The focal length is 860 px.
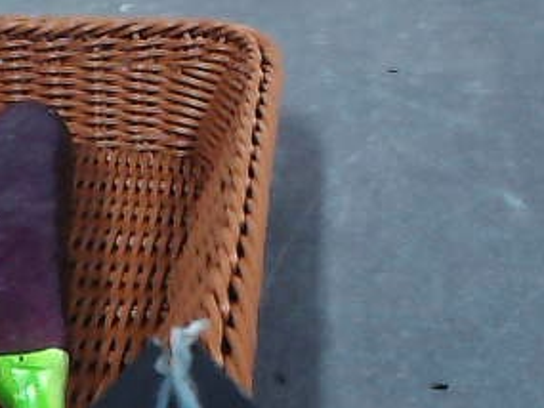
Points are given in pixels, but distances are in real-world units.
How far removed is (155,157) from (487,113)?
0.572 ft

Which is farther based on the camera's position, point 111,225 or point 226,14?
point 226,14

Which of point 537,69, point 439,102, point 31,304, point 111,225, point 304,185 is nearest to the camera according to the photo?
point 31,304

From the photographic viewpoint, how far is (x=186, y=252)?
0.316 metres

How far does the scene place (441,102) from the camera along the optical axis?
458mm

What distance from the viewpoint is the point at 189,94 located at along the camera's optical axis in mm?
379

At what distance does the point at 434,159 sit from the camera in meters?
0.411

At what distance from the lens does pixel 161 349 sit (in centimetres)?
12.1

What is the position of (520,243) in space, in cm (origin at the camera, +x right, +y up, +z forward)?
(9.9, -1.6, 35.9)

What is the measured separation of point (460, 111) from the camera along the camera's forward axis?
17.65 inches

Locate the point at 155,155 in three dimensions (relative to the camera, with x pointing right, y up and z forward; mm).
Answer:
(-53, 22, 387)

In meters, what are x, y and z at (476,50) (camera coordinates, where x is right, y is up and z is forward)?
(0.116, 0.089, 0.510)

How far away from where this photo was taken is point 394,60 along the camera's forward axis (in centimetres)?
49.9

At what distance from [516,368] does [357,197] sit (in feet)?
0.363

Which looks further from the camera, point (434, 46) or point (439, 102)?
point (434, 46)

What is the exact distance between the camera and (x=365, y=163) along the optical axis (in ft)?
1.337

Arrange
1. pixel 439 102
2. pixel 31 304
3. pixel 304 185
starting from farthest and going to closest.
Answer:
pixel 439 102, pixel 304 185, pixel 31 304

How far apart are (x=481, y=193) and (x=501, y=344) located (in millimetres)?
95

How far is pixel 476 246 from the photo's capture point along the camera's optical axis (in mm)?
357

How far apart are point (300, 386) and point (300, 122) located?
178 millimetres

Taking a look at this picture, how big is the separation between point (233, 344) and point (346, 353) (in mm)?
97

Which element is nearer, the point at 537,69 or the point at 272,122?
the point at 272,122

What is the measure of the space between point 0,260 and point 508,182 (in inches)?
9.08
